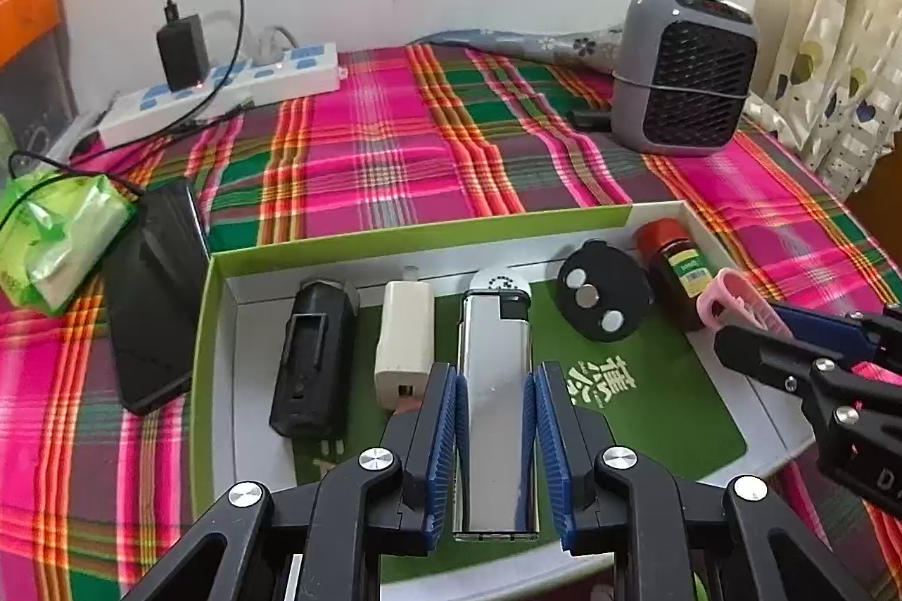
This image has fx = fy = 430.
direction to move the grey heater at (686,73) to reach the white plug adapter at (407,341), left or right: left
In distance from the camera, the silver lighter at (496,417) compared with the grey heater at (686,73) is closer.
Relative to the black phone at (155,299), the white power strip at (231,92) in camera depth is farther.
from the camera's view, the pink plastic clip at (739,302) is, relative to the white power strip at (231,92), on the right.
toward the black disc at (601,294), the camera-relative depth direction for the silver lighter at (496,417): farther
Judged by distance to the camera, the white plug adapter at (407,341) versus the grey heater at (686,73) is closer.
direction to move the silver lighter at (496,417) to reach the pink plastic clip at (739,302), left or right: right
